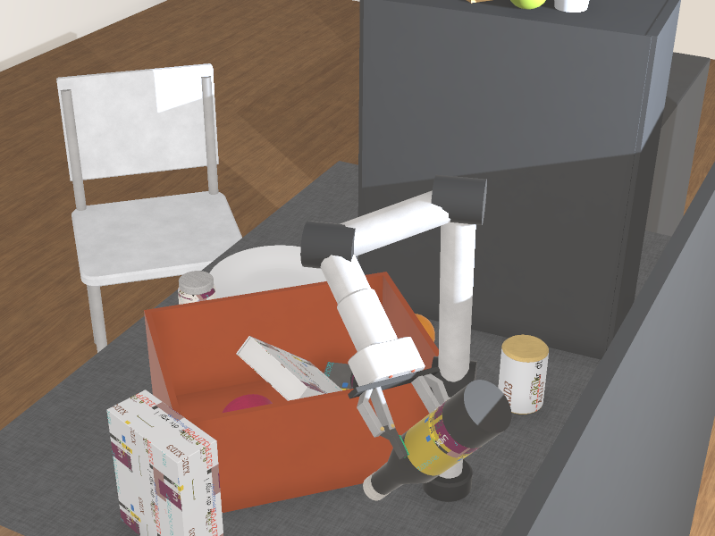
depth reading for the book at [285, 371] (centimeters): 162
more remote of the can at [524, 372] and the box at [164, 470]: can
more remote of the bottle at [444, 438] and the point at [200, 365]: point at [200, 365]
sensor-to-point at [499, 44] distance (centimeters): 174
